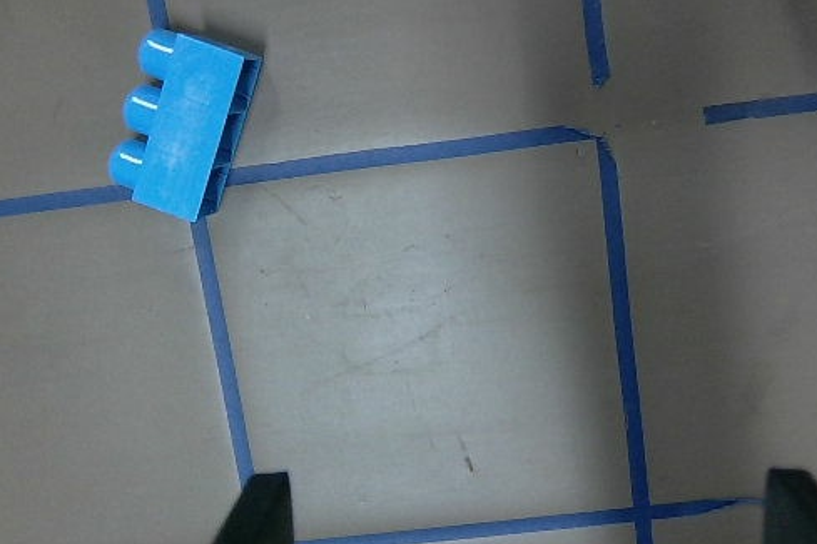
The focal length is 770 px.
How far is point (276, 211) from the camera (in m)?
0.45
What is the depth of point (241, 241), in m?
0.45
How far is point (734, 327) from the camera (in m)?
0.45
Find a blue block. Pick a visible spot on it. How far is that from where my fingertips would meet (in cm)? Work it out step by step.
Where the fingertips would meet: pixel (532, 479), depth ≈ 16.0 cm
Blue block: pixel (187, 115), depth ≈ 40.9 cm
Ahead = object depth - fingertip depth = 40.9 - 16.0 = 24.9 cm
Right of the fingertips ≈ -16.2 cm
Down from the fingertips ≈ -10.3 cm
Distance = √(ahead² + right² + down²) = √(24.9² + (-16.2)² + (-10.3)²) = 31.4 cm
